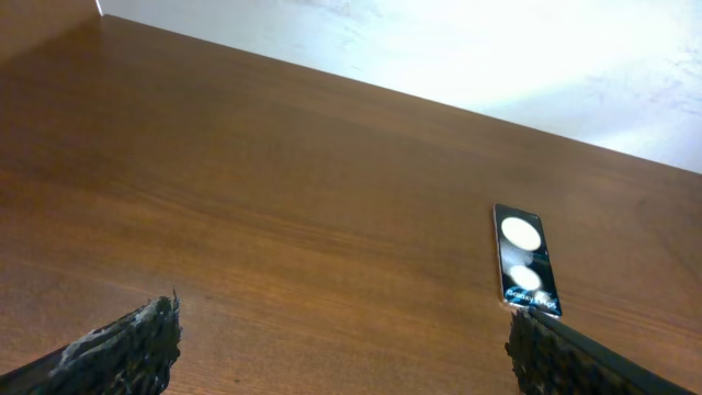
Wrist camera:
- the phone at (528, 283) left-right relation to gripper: right
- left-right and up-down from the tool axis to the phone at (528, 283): right 215 millimeters, down 211 millimeters
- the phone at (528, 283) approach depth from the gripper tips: 271 millimeters
